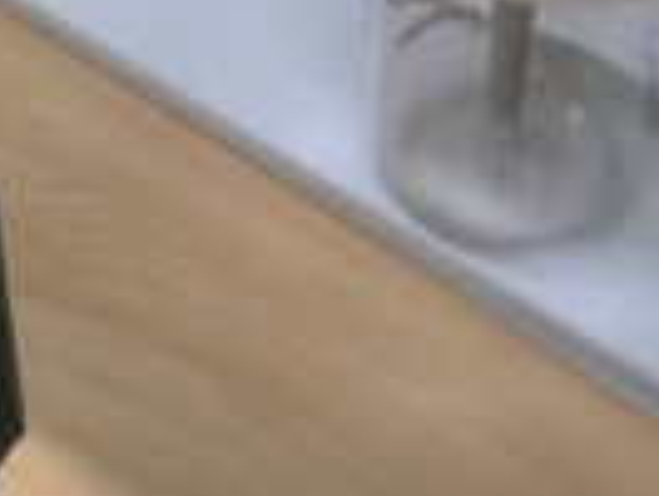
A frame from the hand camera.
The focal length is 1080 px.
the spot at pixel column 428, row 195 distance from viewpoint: 257 millimetres
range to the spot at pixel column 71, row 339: 272 millimetres
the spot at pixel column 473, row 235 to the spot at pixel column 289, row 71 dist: 83 millimetres
